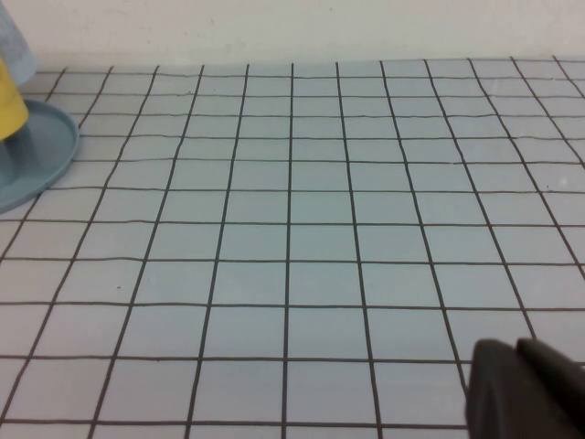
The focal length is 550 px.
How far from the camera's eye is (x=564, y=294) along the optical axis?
326 millimetres

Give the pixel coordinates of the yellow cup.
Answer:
(7, 102)

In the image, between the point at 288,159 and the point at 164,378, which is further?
the point at 288,159

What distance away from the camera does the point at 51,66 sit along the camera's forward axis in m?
0.517

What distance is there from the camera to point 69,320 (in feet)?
0.992

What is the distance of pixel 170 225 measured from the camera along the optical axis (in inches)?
14.20

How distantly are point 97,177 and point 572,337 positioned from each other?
319 millimetres

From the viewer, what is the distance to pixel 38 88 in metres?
0.487

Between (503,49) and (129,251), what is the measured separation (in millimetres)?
418

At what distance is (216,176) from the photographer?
401 millimetres

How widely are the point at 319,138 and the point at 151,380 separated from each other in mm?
241

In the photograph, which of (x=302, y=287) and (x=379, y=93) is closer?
(x=302, y=287)

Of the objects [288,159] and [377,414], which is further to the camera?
[288,159]

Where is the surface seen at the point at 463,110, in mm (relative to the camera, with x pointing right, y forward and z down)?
(154, 479, -100)

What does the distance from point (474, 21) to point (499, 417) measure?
20.25 inches

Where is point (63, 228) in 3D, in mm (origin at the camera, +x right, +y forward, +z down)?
(-142, 356, 1)

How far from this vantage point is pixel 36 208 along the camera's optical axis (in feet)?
1.215

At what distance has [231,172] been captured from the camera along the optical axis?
0.406 m
